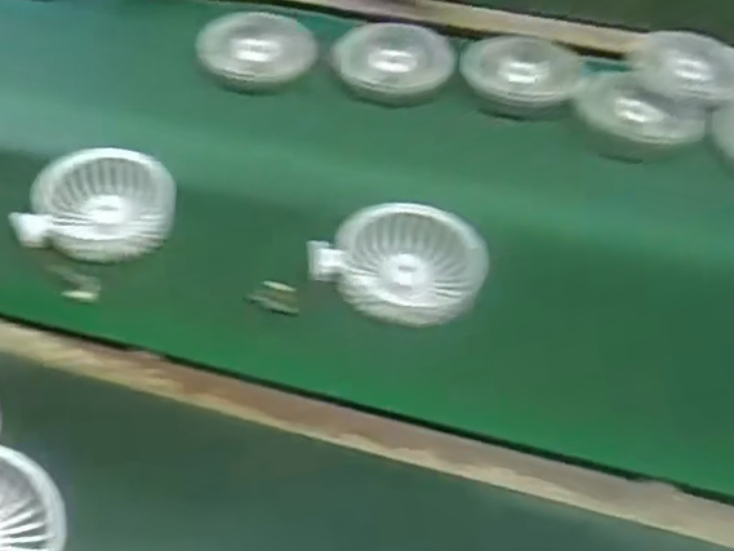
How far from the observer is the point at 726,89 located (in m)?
0.783

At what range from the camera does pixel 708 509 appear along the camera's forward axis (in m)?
0.501

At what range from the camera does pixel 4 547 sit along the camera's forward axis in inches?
15.95

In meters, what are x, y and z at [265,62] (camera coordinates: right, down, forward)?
(-0.090, -0.173, 0.724)

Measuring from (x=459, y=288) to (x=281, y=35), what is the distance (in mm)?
303

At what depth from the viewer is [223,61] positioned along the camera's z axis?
73.4cm

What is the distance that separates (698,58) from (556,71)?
0.388 ft

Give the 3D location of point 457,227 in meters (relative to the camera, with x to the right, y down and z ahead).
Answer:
(0.055, -0.028, 0.591)

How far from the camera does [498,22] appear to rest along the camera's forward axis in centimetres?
75.6

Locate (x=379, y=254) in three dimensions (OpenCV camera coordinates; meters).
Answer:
(0.005, -0.011, 0.604)

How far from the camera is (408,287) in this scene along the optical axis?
1.891ft

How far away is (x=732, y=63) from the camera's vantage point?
2.575 feet

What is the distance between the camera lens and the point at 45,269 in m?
0.546

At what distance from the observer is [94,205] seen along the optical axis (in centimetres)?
58.8
